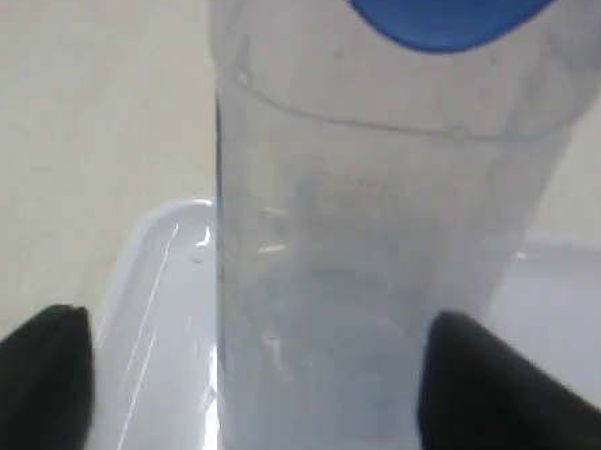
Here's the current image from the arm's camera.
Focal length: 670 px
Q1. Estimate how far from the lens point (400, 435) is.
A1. Maybe 0.204 metres.

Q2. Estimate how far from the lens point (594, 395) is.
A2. Maybe 0.225 metres.

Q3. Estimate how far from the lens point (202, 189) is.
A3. Maybe 0.286 metres.

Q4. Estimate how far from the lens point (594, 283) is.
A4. Maybe 0.263 metres.

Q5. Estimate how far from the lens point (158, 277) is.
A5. Maybe 0.246 metres.

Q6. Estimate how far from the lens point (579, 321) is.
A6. Maybe 0.248 metres.

